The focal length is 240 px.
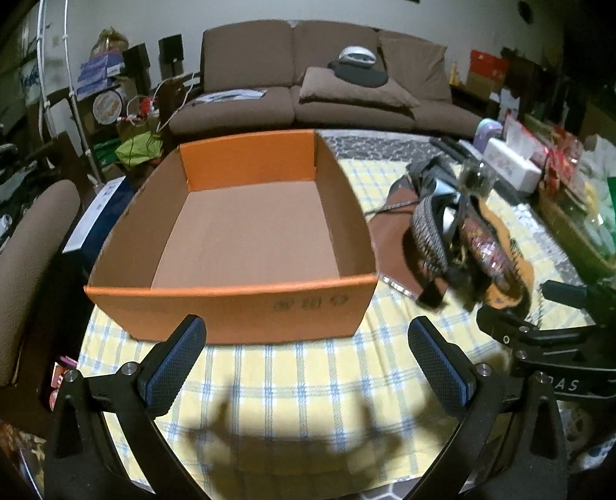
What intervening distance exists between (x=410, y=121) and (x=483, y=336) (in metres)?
1.14

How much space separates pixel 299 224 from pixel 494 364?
0.31 m

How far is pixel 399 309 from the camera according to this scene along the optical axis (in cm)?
24.3

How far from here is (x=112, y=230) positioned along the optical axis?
0.618 ft

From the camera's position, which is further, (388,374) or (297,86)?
(297,86)

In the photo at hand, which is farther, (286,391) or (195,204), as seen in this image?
(195,204)

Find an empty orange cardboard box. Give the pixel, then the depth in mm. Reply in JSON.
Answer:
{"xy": [245, 305], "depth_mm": 159}

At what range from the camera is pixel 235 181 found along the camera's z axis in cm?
39.8

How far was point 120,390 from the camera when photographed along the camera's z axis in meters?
0.05

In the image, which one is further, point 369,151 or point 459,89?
point 459,89

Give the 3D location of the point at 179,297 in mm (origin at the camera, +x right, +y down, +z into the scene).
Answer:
(-87, 33, 147)

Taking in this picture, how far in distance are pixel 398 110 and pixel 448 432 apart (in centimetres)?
122.7

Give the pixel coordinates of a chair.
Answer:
(29, 269)

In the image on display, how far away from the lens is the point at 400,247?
0.986 ft

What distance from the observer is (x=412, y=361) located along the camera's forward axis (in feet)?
0.66

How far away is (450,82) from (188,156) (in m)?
2.12

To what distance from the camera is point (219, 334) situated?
0.19m

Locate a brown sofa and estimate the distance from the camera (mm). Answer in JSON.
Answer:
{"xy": [249, 60], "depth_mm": 1169}

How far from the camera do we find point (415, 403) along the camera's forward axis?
6.83 inches

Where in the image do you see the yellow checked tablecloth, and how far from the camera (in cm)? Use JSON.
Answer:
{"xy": [292, 371], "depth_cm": 20.0}

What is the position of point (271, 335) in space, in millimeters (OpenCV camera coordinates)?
(-31, 74, 200)
